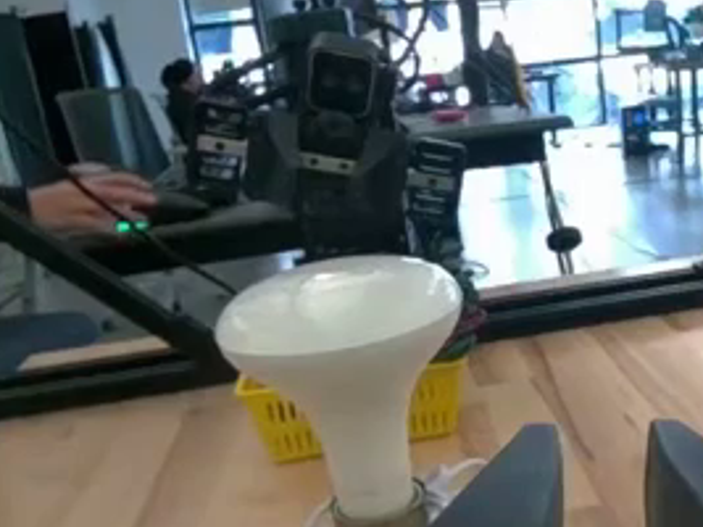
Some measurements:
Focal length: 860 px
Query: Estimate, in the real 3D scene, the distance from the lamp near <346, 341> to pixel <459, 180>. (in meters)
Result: 0.32 metres
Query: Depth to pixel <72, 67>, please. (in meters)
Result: 5.50 metres
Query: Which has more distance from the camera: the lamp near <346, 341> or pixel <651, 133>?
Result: pixel <651, 133>
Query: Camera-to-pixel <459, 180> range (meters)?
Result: 0.60 metres
